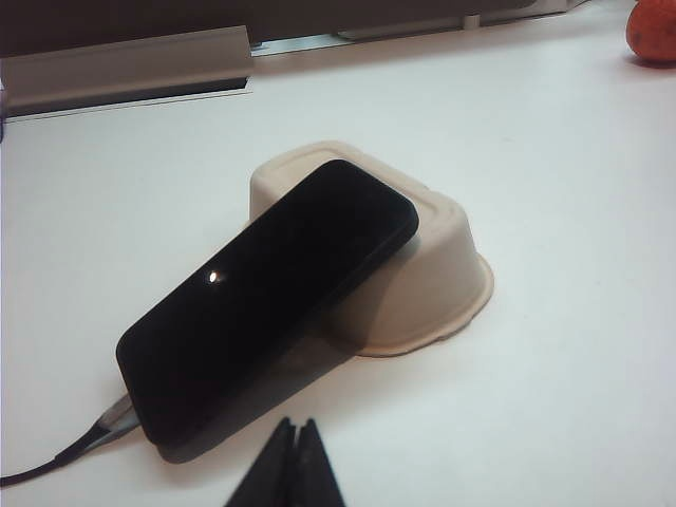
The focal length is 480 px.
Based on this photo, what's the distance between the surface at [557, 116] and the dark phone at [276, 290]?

367 millimeters.

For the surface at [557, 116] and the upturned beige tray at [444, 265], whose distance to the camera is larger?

The surface at [557, 116].

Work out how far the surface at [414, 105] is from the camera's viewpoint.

530 millimeters.

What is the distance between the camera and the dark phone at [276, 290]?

238 millimeters.

